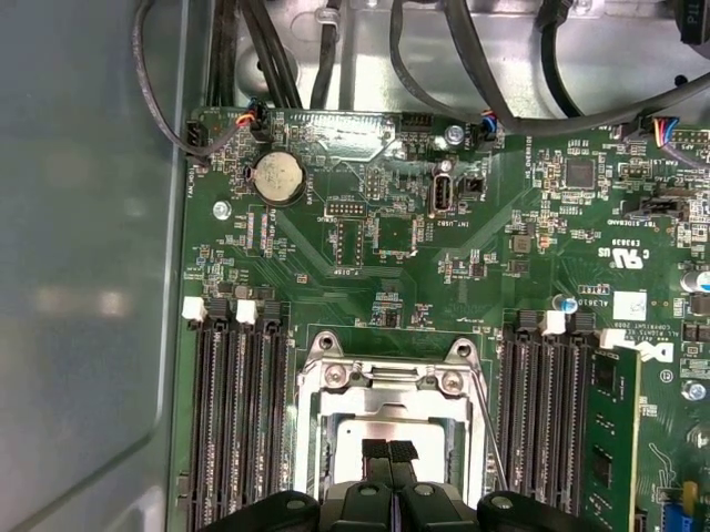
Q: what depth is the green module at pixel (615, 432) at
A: 153 millimetres
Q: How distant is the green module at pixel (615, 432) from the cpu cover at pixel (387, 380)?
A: 82 millimetres
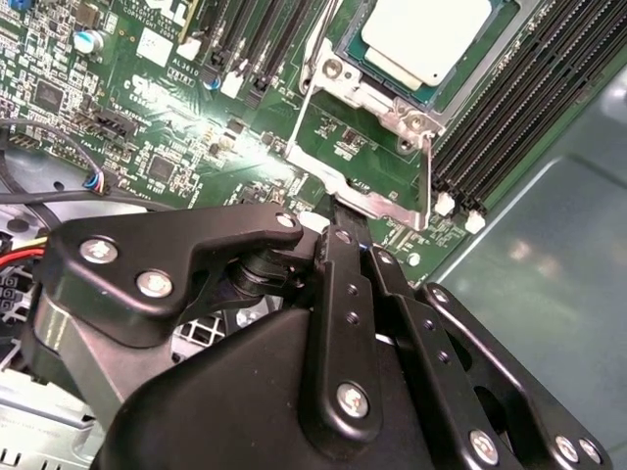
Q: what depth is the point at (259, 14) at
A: 161 millimetres
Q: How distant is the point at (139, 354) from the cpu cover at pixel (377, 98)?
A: 148 millimetres
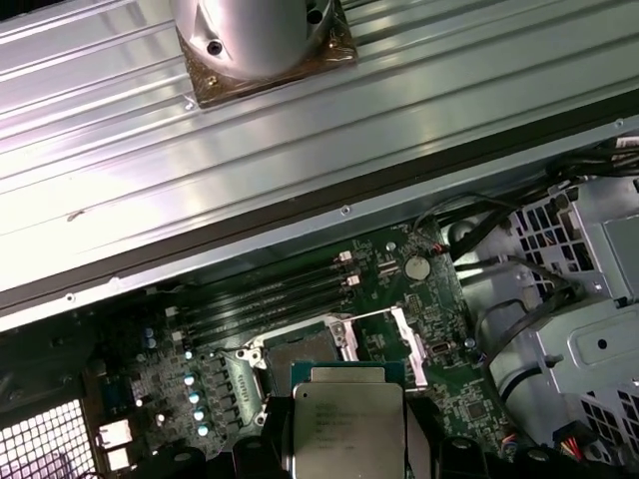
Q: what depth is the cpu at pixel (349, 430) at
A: 143 millimetres
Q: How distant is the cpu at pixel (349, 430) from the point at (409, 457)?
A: 22 millimetres
